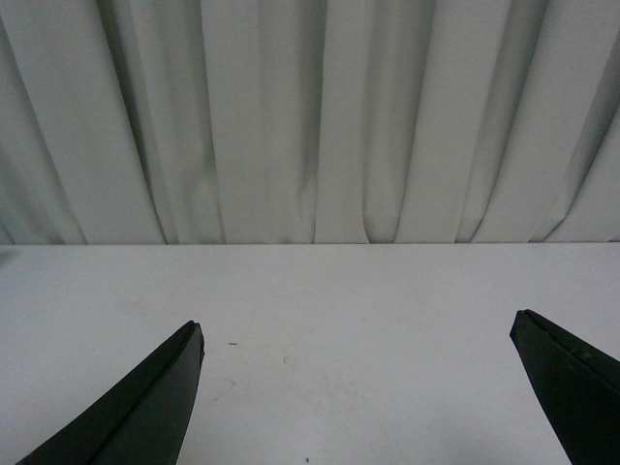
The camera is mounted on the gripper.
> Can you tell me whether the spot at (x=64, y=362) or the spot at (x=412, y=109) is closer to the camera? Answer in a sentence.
Between the spot at (x=64, y=362) and the spot at (x=412, y=109), the lens is nearest to the spot at (x=64, y=362).
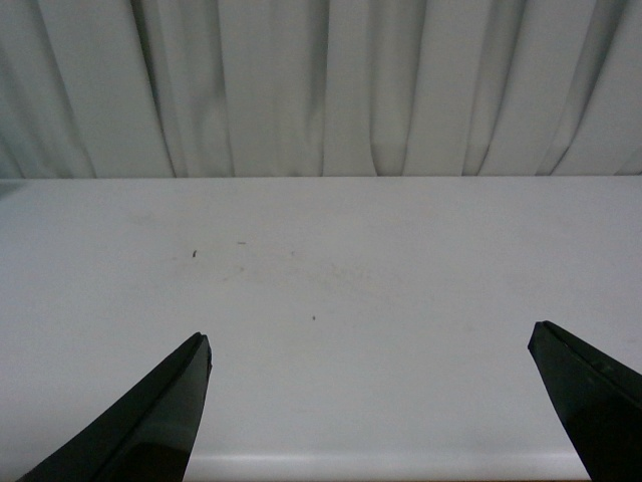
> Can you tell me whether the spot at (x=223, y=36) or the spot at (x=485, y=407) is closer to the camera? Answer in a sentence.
Between the spot at (x=223, y=36) and the spot at (x=485, y=407), the lens is nearest to the spot at (x=485, y=407).
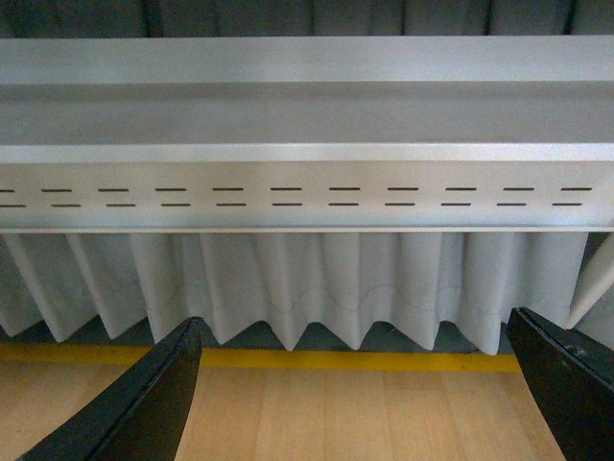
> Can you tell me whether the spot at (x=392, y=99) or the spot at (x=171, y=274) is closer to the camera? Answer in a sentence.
Between the spot at (x=392, y=99) and the spot at (x=171, y=274), the lens is nearest to the spot at (x=392, y=99).
